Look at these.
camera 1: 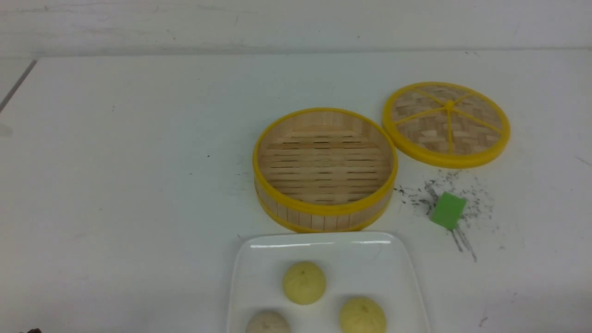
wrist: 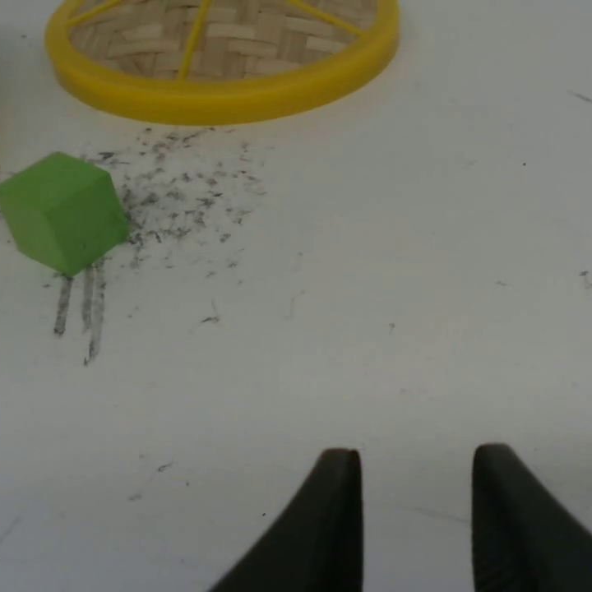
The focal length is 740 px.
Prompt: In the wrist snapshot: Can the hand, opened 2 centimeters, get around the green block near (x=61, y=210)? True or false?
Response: false

